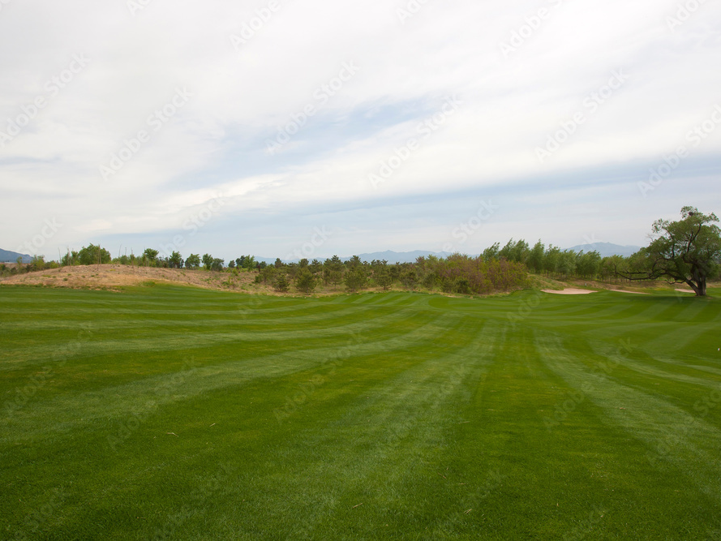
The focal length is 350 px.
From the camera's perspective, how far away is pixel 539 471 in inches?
205

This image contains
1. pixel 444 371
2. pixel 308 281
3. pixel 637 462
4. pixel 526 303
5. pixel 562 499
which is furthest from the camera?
pixel 308 281

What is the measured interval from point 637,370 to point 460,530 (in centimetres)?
1329

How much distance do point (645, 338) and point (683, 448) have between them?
58.8 feet

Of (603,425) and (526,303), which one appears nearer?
(603,425)

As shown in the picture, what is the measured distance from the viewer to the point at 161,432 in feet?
19.0

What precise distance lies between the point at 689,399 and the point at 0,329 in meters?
19.4

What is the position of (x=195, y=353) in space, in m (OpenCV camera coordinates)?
(-5.08, 2.57, 10.88)

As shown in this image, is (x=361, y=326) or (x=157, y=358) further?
(x=361, y=326)

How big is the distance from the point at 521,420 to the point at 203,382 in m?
7.16

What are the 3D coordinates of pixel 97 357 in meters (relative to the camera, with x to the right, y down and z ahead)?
(-6.90, 2.30, 9.25)

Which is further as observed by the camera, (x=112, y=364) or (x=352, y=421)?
(x=112, y=364)

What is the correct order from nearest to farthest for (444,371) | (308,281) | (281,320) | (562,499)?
(562,499)
(444,371)
(281,320)
(308,281)

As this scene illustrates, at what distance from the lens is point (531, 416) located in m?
7.58

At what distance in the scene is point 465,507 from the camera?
4.36 m

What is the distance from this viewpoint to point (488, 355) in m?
15.4

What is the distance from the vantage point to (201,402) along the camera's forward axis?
23.6ft

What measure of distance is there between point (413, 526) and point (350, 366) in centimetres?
761

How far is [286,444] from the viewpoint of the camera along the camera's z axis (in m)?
5.78

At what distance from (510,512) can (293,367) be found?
7.42m

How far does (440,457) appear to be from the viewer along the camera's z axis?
18.3 feet

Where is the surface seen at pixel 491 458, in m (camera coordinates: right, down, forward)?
(2.07, 2.97, 5.56)

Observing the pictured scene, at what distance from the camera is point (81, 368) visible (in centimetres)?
833
